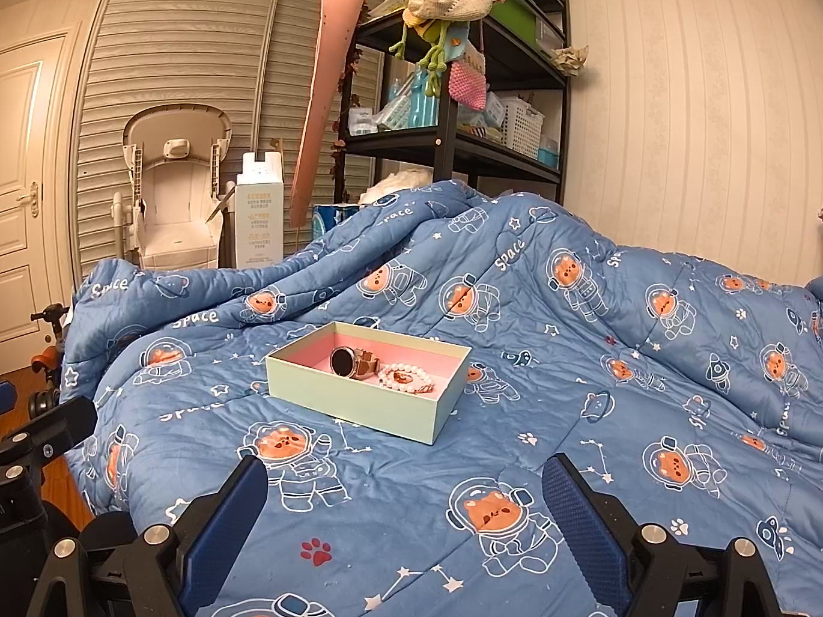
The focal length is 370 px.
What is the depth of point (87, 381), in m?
0.383
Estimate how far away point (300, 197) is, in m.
1.030
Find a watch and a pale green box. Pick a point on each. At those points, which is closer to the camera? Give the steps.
Watch: at (348, 363), depth ≈ 44.8 cm
Pale green box: at (415, 417), depth ≈ 33.9 cm
Comparison: 33.9 < 44.8
Closer to the camera: pale green box
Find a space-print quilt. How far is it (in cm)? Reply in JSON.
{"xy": [405, 596], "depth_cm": 19.3}
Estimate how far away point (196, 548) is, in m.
0.063
